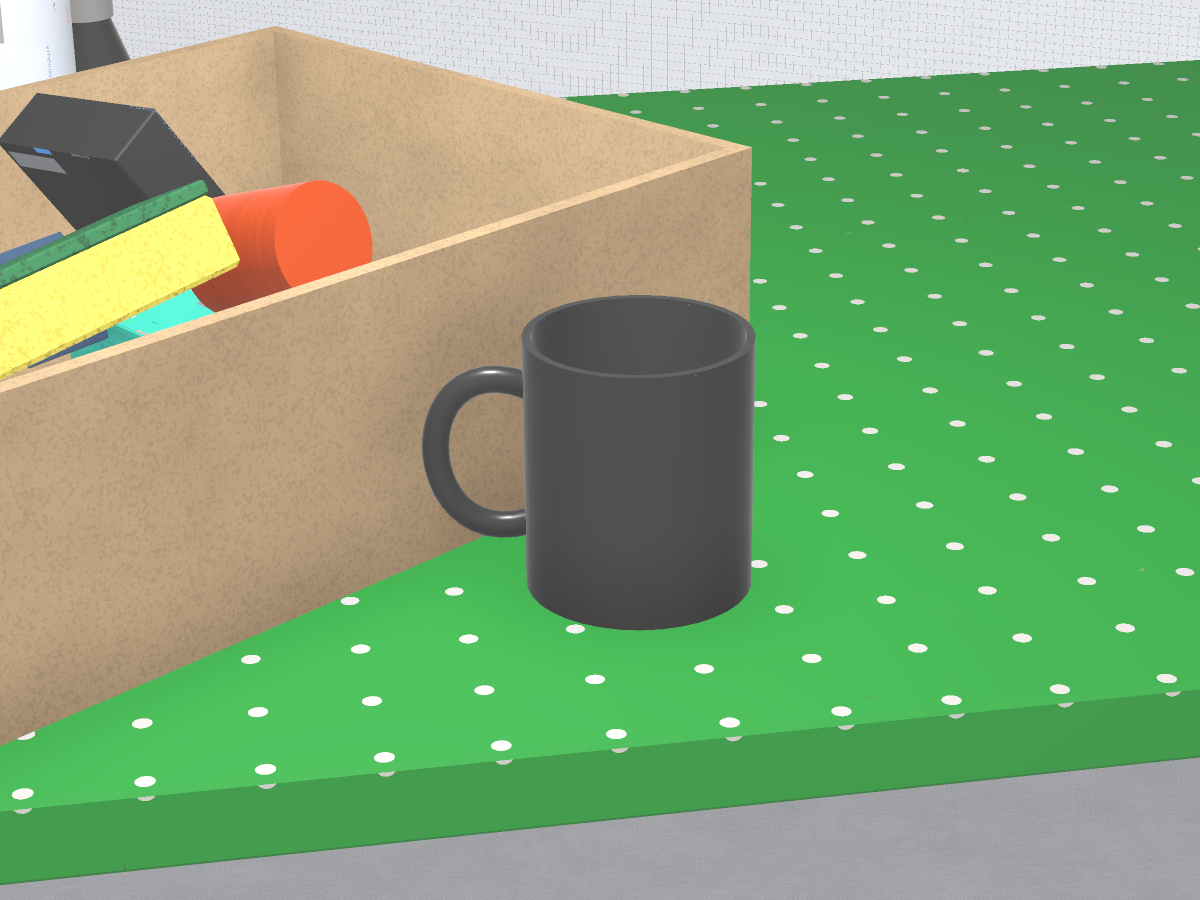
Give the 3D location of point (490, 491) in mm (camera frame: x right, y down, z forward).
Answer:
(-42, 16, 975)

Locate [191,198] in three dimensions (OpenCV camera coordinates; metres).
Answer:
(-0.152, -0.094, 0.954)

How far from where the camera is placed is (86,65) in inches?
50.19

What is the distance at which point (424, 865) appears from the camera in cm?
250.6

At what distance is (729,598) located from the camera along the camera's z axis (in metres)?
0.918

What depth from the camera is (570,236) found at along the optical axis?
969 mm

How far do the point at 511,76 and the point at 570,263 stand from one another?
12.105 feet

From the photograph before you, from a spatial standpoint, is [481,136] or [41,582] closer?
[41,582]

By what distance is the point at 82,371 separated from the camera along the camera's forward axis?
0.818m

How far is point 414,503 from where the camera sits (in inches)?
37.26

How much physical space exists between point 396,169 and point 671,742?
42.8cm

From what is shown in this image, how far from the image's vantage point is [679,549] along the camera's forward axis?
2.941 ft

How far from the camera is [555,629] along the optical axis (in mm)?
908

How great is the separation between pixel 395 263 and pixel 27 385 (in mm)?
155

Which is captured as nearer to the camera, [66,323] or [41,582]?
[41,582]

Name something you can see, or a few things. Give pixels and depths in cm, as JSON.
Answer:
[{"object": "cylinder", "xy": [287, 240], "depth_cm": 97.6}]
